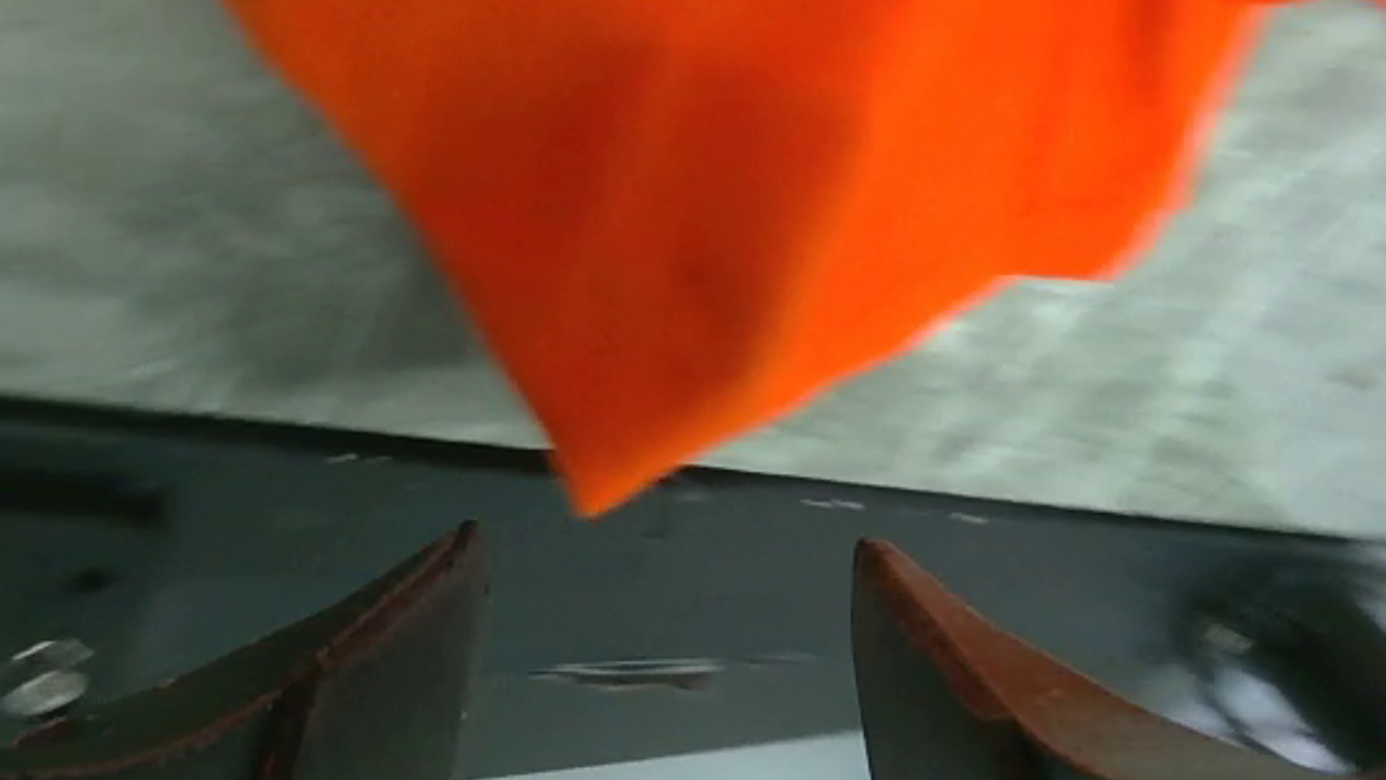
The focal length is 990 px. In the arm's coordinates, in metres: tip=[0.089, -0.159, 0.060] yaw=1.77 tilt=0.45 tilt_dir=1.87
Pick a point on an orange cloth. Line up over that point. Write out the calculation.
Orange cloth: pixel (718, 102)
Going straight down, the gripper lands at: (592, 415)
Offset right in the picture ≈ 0.029 m
Offset up in the picture ≈ 0.045 m
Picture right, in the arm's axes = (cos(yaw), sin(yaw)) = (cos(1.77), sin(1.77)) = (-0.198, 0.980)
Picture up, in the arm's axes = (-sin(yaw), cos(yaw)) = (-0.980, -0.198)
Move = offset right * picture right + offset up * picture up = 0.029 * (-0.198, 0.980) + 0.045 * (-0.980, -0.198) = (-0.050, 0.020) m
New position = tip + move = (0.089, -0.159) + (-0.050, 0.020) = (0.039, -0.139) m
Distance to move = sqrt((-0.050)^2 + 0.020^2) = 0.054 m
Already lined up (within 0.02 m)? 0.054 >= 0.02, so no
